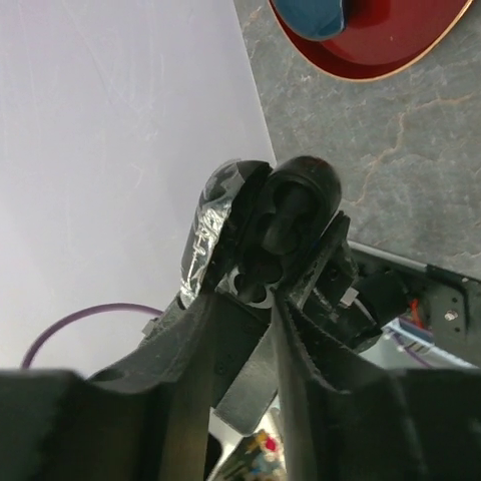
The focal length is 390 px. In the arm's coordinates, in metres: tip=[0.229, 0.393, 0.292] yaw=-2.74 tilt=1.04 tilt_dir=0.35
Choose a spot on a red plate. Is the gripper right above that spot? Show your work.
Red plate: pixel (390, 34)
Where the gripper would land: (256, 289)
Offset right in the picture: about -0.190 m, after correcting for the viewing angle (in raw pixels, the point is right of the landing spot)
Offset up in the picture: about -0.010 m, after correcting for the viewing angle (in raw pixels, the point is above the landing spot)
Picture right, in the arm's axes = (cos(yaw), sin(yaw)) = (cos(-2.74), sin(-2.74)) = (-0.920, -0.391)
Picture up, in the arm's axes = (-sin(yaw), cos(yaw)) = (0.391, -0.920)
Move = offset right * picture right + offset up * picture up = -0.190 * (-0.920, -0.391) + (-0.010) * (0.391, -0.920) = (0.171, 0.083) m
Target = tip + move = (0.229, 0.393) + (0.171, 0.083) = (0.400, 0.476) m
Distance to move = sqrt(0.171^2 + 0.083^2) = 0.190 m
Lined up (within 0.02 m)? 0.190 >= 0.02, so no
